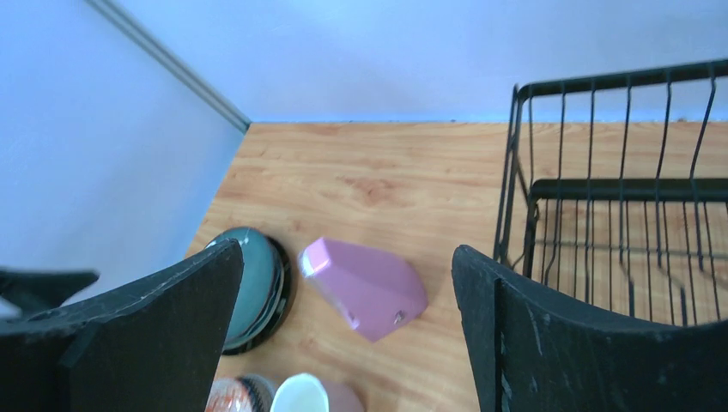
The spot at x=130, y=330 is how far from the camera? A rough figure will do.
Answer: About 3 in
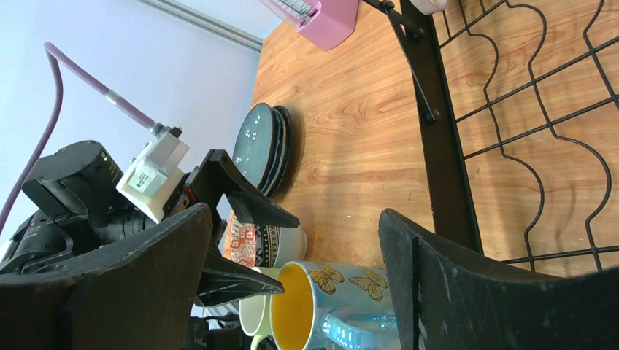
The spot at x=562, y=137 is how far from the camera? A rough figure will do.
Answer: About 9 in
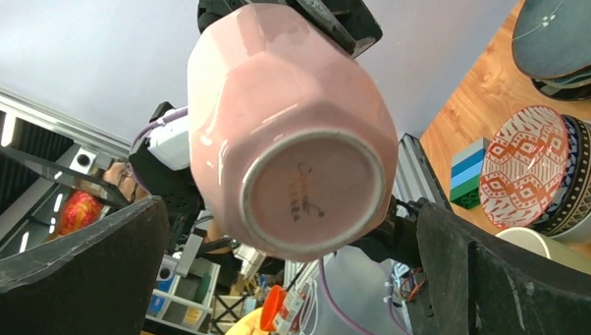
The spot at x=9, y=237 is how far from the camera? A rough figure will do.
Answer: About 161 in
